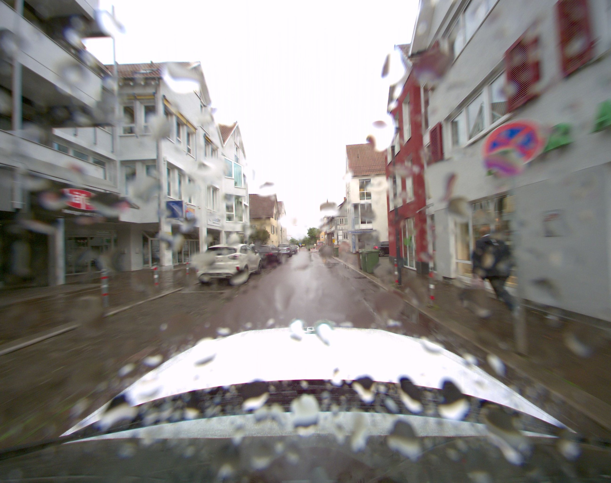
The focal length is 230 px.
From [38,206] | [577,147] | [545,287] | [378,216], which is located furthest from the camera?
[378,216]

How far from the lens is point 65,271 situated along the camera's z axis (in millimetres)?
9316

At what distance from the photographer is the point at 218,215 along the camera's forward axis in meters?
20.7

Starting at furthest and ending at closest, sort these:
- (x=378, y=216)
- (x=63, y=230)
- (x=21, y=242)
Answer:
(x=378, y=216) → (x=21, y=242) → (x=63, y=230)

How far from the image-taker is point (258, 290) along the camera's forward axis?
7226 mm

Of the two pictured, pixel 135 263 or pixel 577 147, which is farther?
pixel 135 263

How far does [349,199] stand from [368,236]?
17.6 ft

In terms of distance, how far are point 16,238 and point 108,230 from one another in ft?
12.9

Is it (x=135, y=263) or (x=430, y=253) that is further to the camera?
(x=135, y=263)

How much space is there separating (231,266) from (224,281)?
1.90ft

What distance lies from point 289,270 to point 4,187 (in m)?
9.74

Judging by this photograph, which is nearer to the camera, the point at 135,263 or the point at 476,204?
the point at 476,204

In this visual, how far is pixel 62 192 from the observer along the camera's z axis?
6.71m

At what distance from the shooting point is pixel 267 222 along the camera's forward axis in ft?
130

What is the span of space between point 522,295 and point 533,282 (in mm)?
358

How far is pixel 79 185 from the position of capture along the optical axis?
807 centimetres

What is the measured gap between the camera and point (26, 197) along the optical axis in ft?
19.6

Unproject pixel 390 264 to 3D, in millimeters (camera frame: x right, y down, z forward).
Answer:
(4767, 1409, 13438)

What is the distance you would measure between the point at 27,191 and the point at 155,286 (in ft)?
12.8

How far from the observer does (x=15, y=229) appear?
1217 cm

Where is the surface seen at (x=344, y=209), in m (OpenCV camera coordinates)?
(6.44, -5.62, 42.41)

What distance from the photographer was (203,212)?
701 inches

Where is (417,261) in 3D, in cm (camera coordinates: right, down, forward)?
(454, 89, 967)
